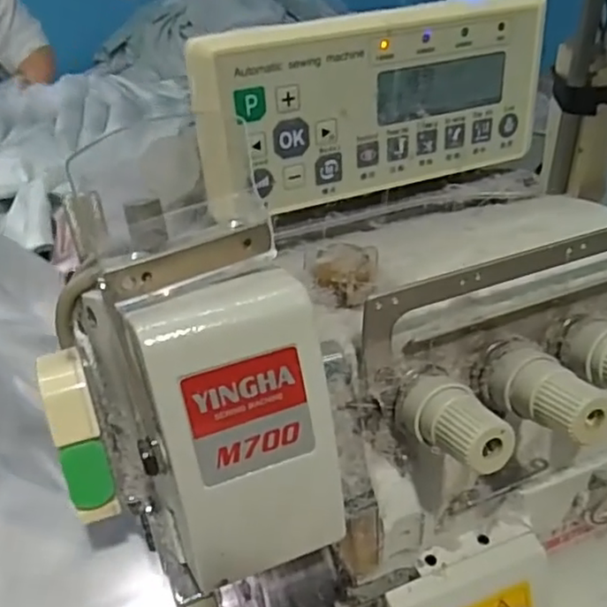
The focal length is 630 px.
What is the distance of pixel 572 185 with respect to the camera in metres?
0.602

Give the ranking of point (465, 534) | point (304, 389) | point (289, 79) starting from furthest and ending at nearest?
point (465, 534) → point (289, 79) → point (304, 389)

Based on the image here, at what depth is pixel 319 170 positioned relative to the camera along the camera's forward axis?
25.7 centimetres

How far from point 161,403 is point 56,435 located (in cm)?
4.6

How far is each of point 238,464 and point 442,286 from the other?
0.084m

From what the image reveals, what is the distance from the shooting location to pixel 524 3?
0.859ft

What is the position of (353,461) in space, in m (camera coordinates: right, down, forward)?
(0.016, 0.050, 0.199)

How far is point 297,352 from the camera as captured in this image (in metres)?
0.169

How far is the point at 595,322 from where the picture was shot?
0.222 meters

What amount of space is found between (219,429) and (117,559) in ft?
0.345

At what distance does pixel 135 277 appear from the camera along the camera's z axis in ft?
0.551

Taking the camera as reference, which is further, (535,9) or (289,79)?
(535,9)

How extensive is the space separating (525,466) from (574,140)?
16.89 inches

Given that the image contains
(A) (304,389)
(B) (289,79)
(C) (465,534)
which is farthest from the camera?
(C) (465,534)

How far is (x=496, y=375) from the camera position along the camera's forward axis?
0.210 metres

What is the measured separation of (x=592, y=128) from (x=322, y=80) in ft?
1.379

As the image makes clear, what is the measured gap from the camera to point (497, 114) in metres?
0.281

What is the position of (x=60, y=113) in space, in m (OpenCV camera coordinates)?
(-0.368, -0.287, 0.956)

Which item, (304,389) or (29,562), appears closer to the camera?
(304,389)

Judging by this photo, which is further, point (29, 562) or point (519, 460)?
point (519, 460)

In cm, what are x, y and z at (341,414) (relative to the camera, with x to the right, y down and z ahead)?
(1.2, 3.5, 19.6)

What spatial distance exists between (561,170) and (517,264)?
1.453ft

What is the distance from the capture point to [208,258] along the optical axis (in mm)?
178
